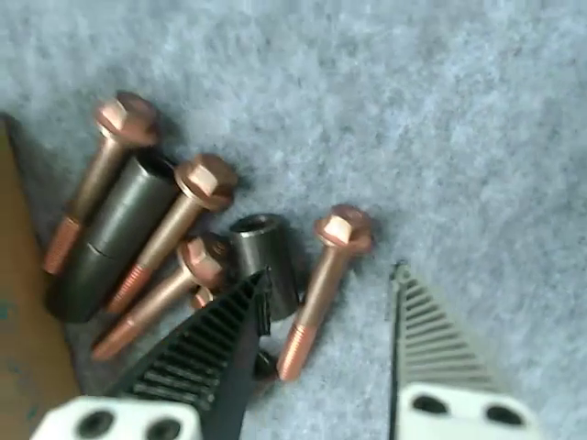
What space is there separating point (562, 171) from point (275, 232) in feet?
0.300

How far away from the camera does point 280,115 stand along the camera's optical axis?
0.129 metres

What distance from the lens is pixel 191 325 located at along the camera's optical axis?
0.337 feet

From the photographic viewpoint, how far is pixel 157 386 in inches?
3.31

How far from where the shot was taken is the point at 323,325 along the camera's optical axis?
0.157 m

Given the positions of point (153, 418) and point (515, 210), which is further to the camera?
point (515, 210)

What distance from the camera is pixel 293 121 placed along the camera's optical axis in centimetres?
12.9

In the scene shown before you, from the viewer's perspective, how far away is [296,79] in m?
0.124

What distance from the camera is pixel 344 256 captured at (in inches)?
5.35

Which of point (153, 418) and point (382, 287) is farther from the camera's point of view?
point (382, 287)

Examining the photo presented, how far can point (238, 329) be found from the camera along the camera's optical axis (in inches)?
4.11

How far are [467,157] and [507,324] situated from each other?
2.58 inches

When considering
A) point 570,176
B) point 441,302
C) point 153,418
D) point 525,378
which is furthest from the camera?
point 525,378

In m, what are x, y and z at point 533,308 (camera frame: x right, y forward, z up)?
(0.085, 0.147, -0.032)

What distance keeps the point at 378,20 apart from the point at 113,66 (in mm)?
80

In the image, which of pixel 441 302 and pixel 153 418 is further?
pixel 441 302

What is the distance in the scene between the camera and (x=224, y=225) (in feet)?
0.476

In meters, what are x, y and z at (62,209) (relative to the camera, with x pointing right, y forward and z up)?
(-0.082, 0.148, 0.004)

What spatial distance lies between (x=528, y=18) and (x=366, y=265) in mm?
88

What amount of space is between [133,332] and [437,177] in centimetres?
12.2

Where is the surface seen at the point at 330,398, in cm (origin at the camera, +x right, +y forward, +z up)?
(1.5, 17.0, -7.3)

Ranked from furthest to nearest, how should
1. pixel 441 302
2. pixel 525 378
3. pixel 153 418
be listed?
1. pixel 525 378
2. pixel 441 302
3. pixel 153 418
